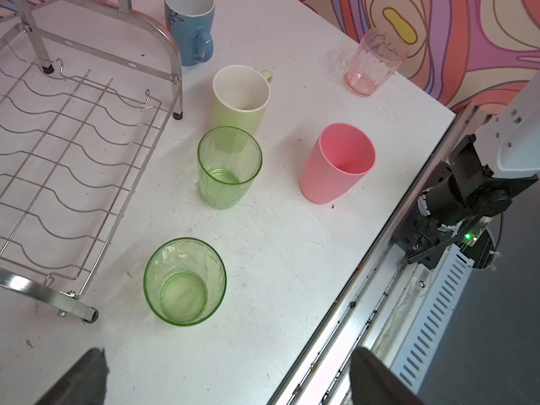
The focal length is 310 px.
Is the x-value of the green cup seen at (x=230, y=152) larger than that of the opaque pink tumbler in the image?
no
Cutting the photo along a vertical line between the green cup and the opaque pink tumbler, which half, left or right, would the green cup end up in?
left
